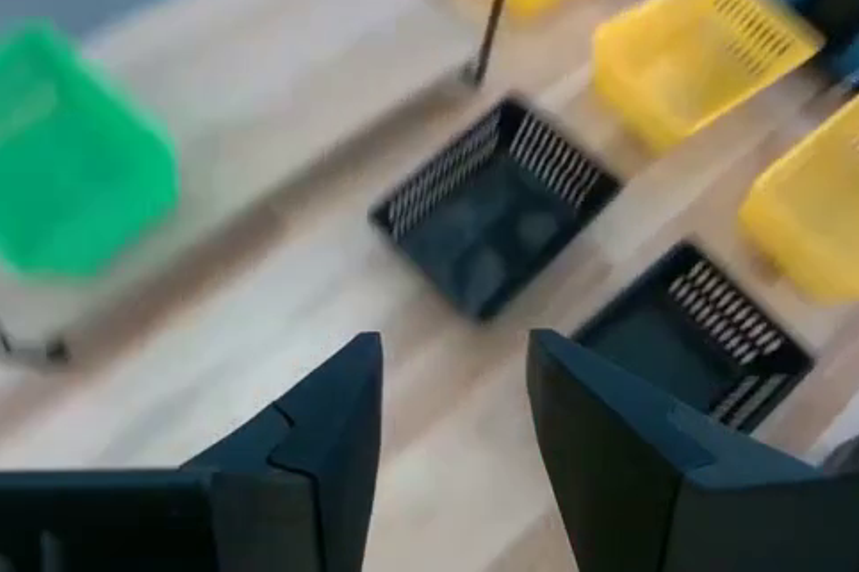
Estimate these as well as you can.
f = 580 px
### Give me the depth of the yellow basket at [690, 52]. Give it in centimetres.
52.6 centimetres.

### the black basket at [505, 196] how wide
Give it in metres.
0.149 metres.

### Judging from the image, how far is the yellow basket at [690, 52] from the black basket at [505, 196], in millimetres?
237 millimetres.

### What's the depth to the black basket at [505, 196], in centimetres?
46.6 centimetres.

